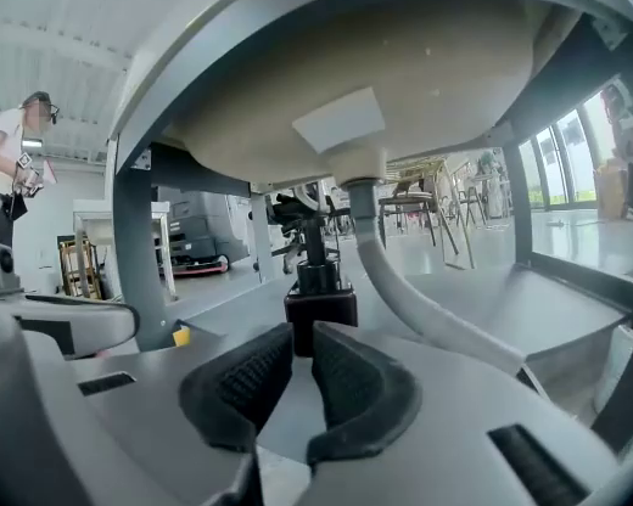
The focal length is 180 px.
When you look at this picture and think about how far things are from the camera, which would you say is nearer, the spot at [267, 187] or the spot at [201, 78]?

From the camera's viewpoint, the closer of the spot at [267, 187] and the spot at [201, 78] is the spot at [201, 78].

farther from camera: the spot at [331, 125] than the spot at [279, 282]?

nope

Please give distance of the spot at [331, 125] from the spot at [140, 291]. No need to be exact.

The 3D distance between the spot at [331, 125] and the spot at [140, 291] comes to 35 cm.

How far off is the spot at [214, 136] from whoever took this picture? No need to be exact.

The distance from the camera to the spot at [214, 136] is 17 cm.

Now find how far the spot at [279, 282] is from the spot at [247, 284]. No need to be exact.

A string stretched from the spot at [247, 284] to the spot at [279, 282] would measure 8 cm.

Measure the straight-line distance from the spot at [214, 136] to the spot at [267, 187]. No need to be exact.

The spot at [214, 136] and the spot at [267, 187] are 33 cm apart.

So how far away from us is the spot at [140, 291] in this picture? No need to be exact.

The depth of the spot at [140, 291] is 22 cm.

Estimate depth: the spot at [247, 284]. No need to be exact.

The camera's distance to the spot at [247, 284] comes out to 46 cm.

